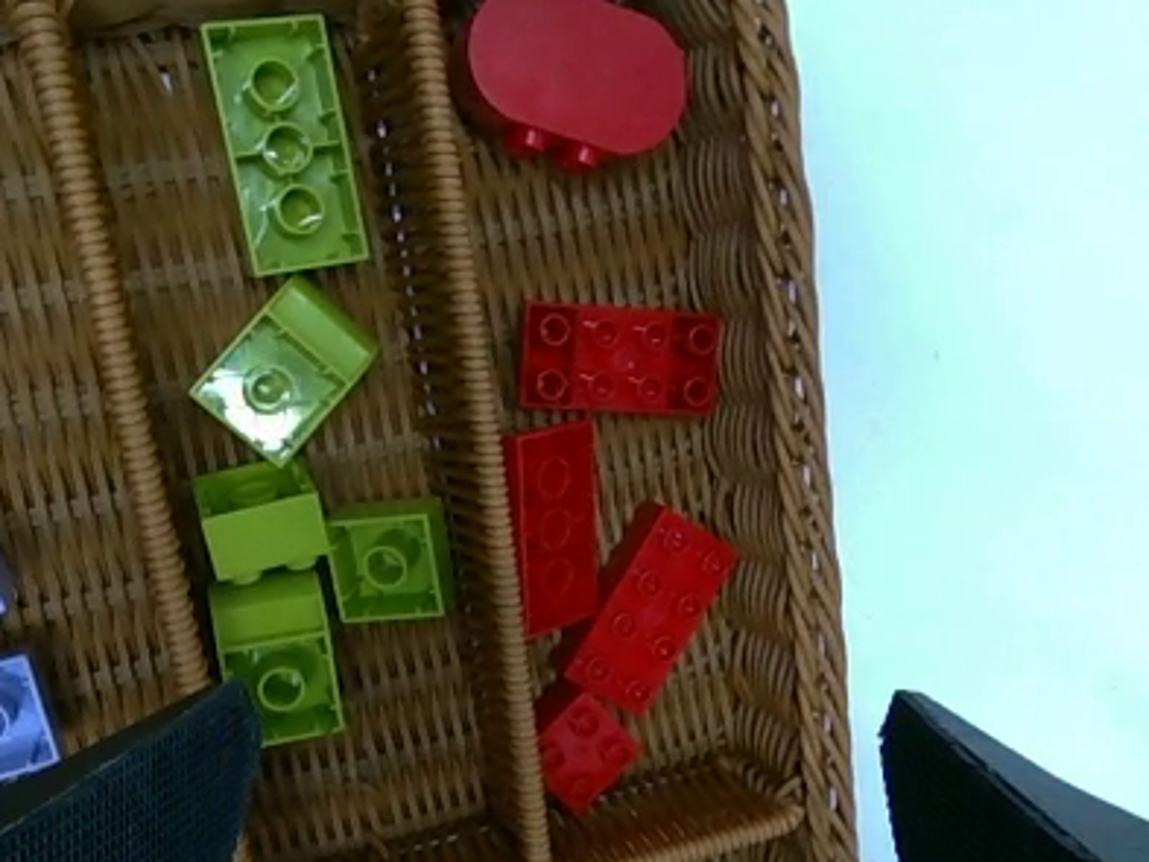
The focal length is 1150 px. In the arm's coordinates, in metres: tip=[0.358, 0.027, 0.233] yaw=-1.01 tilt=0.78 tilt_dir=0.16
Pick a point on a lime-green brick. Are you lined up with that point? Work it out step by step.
Lime-green brick: pixel (273, 65)
Where the gripper would land if lowered vertically: (351, 515)
Error right in the picture ≈ -0.018 m
Error up in the picture ≈ 0.122 m
Picture right, in the arm's axes = (cos(yaw), sin(yaw)) = (cos(-1.01), sin(-1.01)) = (0.532, -0.847)
Picture up, in the arm's axes = (-sin(yaw), cos(yaw)) = (0.847, 0.532)
Move = error right × picture right + error up × picture up = -0.018 × (0.532, -0.847) + 0.122 × (0.847, 0.532) = (0.094, 0.080) m
Target = tip + move = (0.358, 0.027) + (0.094, 0.080) = (0.452, 0.107) m
Length of the move = √(0.094² + 0.080²) = 0.123 m
Lined up (within 0.02 m)? 0.123 ≥ 0.02, so no
